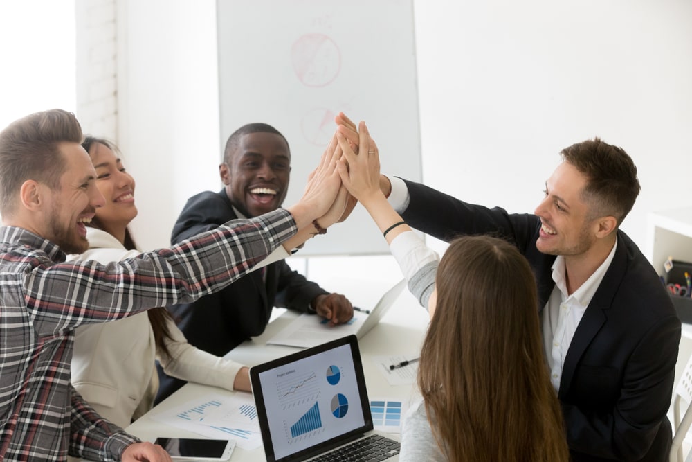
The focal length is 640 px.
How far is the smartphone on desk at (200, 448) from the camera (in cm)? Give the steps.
Endpoints: (155, 442), (235, 443)
True span ~ 18.1 cm
Apparent span = sqrt((235 - 155)**2 + (443 - 442)**2) = 80 px
Distance from the camera = focal length * true span / apparent span = 640 * 18.1 / 80 = 144.8 cm
